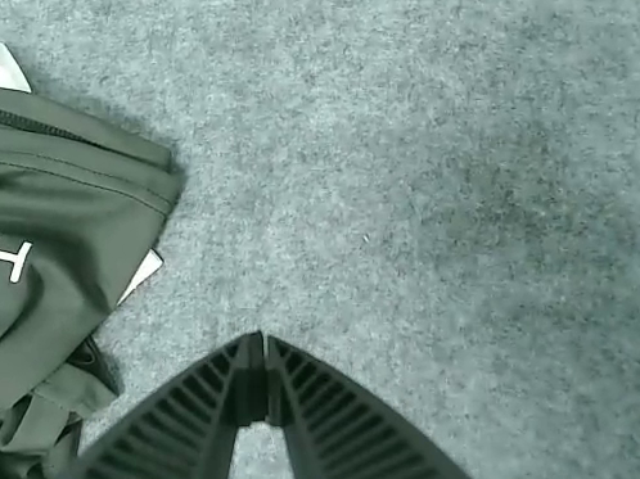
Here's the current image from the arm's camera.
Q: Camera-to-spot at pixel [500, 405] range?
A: Around 25.1 cm.
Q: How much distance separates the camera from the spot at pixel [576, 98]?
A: Around 26.4 cm.
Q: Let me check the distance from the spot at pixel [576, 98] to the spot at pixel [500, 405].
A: Around 13.9 cm.
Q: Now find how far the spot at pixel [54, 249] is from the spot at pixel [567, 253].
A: Around 22.2 cm.
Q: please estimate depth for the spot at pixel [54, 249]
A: Around 24.8 cm.
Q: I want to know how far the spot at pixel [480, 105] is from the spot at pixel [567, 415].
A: Around 14.0 cm.
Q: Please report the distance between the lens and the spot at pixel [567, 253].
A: Around 25.6 cm.
